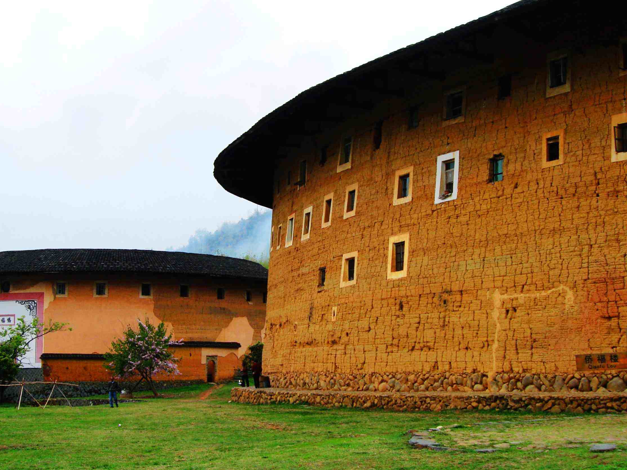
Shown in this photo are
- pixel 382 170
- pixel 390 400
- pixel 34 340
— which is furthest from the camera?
pixel 34 340

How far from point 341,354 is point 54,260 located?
71.1ft

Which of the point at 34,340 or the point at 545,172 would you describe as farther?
the point at 34,340

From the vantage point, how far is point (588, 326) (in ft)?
55.9

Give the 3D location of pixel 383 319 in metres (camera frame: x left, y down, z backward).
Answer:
(-1.86, 2.23, -22.00)

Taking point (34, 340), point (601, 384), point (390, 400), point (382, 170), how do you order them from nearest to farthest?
point (601, 384) → point (390, 400) → point (382, 170) → point (34, 340)

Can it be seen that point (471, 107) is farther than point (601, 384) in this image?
Yes

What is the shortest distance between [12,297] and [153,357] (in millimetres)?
8623

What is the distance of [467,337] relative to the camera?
63.4 ft

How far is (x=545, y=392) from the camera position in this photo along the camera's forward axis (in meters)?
17.3

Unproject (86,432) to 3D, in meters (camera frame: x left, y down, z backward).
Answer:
(4.71, 4.10, -17.17)

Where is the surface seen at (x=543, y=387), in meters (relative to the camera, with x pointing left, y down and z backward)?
(-4.84, 3.21, -17.43)

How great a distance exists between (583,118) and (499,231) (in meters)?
3.13

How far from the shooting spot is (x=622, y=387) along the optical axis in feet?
52.7

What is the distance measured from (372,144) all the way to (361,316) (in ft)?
16.5

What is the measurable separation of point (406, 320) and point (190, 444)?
8.06 metres

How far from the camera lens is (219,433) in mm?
16416

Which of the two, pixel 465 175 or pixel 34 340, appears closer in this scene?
pixel 465 175

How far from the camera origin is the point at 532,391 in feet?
57.6

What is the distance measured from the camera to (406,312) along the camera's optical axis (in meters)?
21.2

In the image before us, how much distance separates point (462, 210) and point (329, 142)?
7.53 m

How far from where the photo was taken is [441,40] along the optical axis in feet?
63.1

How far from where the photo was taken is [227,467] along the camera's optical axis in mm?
11556
